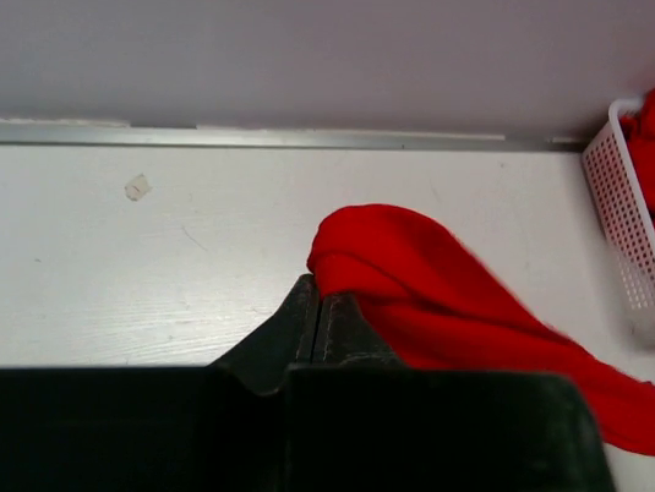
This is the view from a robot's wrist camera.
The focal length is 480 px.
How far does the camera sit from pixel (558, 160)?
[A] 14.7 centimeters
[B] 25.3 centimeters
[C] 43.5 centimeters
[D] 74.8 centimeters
D
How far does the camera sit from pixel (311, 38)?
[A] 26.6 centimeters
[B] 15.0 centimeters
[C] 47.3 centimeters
C
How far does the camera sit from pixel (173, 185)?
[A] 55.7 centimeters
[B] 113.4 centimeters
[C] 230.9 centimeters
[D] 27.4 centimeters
A
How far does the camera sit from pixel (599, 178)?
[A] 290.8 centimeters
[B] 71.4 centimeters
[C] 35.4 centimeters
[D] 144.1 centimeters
B
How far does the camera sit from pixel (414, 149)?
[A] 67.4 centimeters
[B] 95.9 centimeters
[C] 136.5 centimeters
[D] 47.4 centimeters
A
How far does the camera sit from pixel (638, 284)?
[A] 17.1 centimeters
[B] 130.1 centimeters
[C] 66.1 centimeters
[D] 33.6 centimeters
C
